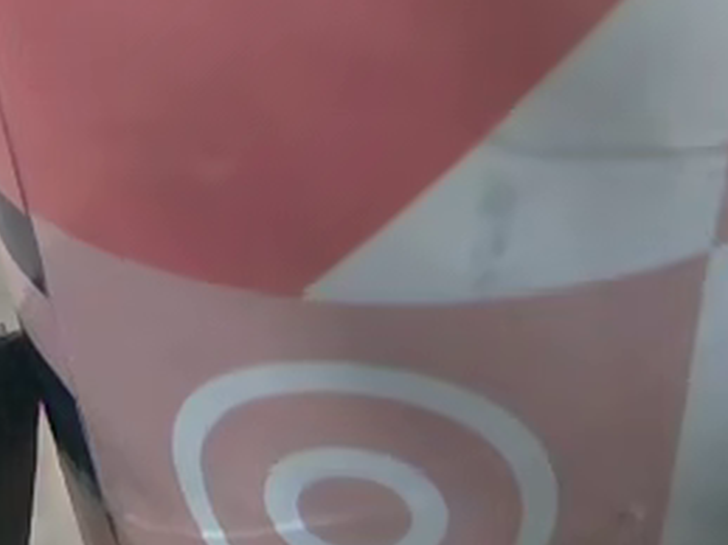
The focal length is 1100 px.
I want to know how far the surface at 186,389 is from the surface at 403,478. Answer: About 1.4 centimetres
Find the depth of the surface at 15,405. Answer: About 8.6 centimetres
please estimate depth for the surface at 333,178 Answer: About 5.8 centimetres
